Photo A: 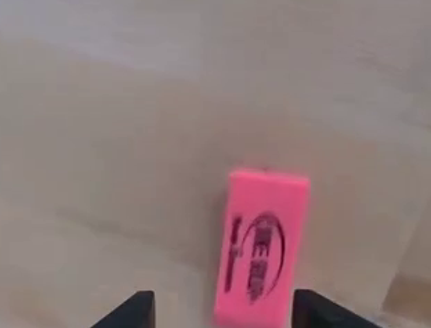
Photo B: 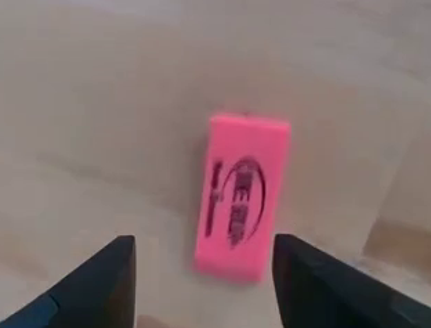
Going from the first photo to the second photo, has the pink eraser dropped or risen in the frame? Risen
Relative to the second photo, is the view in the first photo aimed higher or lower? Higher
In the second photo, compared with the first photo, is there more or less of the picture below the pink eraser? More
